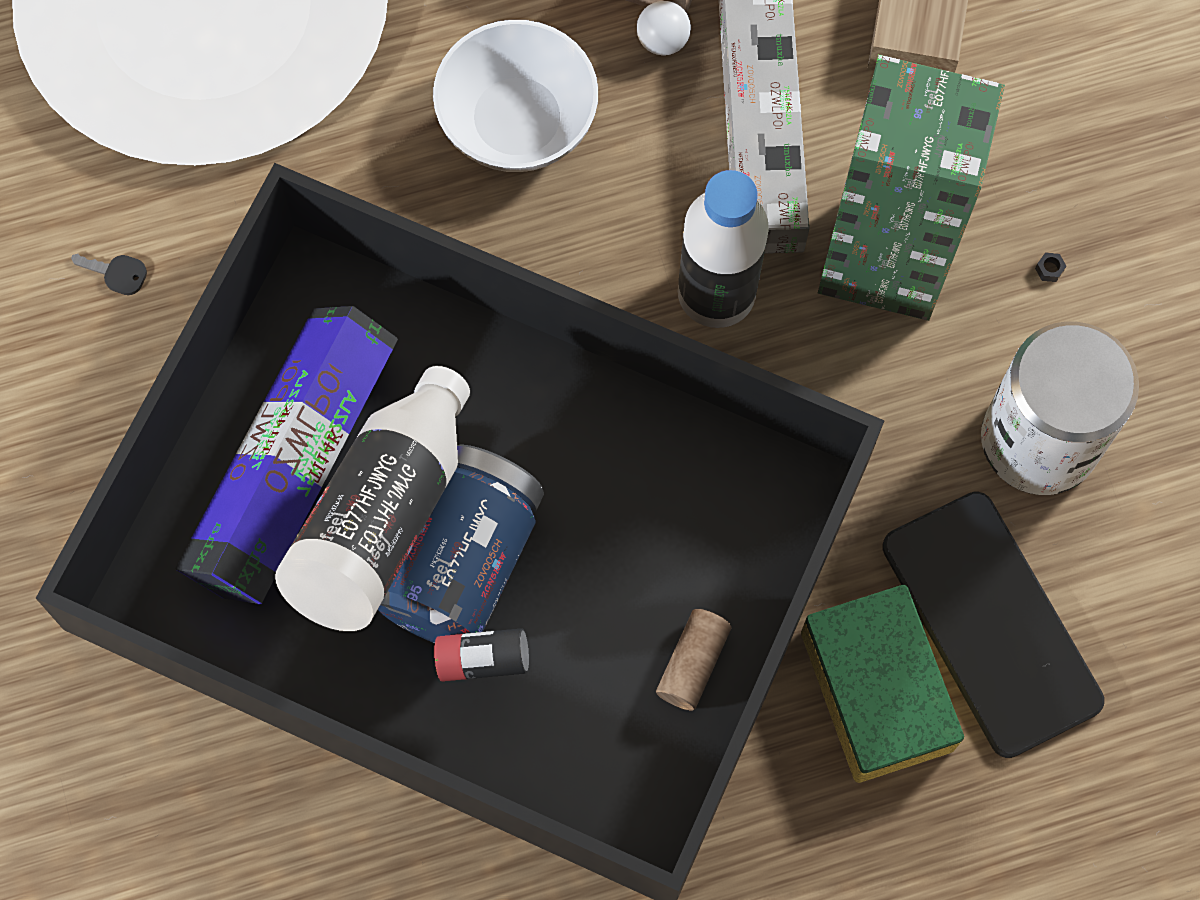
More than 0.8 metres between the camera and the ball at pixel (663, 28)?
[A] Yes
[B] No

A

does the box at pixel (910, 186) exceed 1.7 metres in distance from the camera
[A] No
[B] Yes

A

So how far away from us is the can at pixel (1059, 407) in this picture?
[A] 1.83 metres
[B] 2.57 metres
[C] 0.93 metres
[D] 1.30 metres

D

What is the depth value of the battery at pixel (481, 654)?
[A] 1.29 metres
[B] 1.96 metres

A

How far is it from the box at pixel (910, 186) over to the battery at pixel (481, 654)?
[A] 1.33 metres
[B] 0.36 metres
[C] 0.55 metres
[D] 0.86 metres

B

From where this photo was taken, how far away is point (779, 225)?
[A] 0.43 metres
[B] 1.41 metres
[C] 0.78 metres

B

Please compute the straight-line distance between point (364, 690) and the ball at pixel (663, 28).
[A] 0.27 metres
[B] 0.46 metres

B

